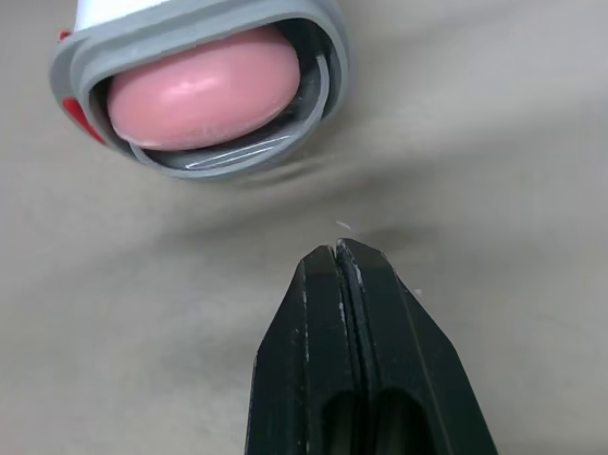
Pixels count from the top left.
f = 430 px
| object length the pink soap bar (centimetres) | 4.8 |
| breadth of the pink soap bar (centimetres) | 2.2 |
| the case z distance from camera (centimetres) | 9.6 |
